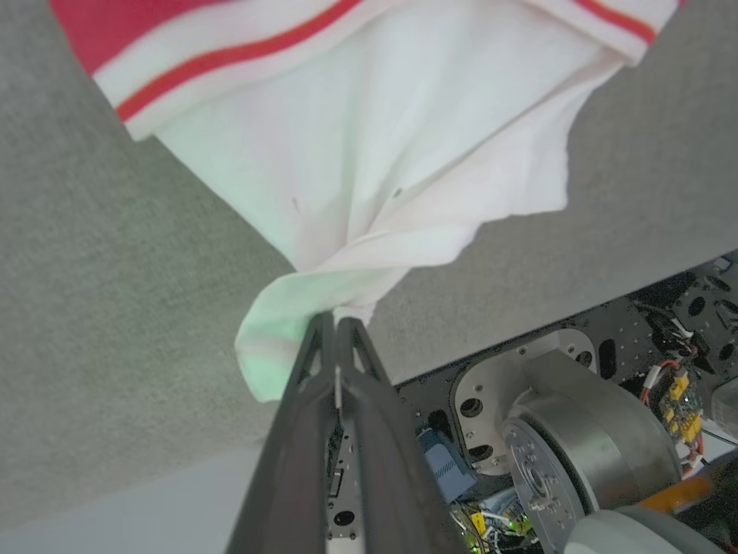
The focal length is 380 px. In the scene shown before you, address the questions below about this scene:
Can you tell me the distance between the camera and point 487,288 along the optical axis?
167mm

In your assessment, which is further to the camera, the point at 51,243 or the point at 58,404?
the point at 58,404

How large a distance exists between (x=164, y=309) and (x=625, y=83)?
0.190 m

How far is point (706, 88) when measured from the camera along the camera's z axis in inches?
5.83

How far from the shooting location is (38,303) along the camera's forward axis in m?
0.121

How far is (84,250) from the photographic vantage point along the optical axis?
0.117m

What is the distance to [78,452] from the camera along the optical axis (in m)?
0.151

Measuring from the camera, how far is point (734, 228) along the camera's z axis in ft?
0.603

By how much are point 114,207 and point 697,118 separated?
22.0 cm

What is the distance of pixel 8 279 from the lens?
0.377 feet

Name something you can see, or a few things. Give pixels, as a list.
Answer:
- jersey (156, 15)

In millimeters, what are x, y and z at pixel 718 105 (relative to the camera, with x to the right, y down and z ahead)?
(139, -68, 152)

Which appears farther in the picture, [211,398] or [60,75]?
[211,398]

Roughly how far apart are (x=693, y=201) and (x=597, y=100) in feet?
0.232

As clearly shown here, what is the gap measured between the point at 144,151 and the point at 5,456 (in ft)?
0.484

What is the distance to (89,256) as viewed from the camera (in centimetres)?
11.8

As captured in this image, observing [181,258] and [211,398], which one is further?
[211,398]

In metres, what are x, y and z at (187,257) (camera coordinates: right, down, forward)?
(-0.064, -0.007, 0.127)
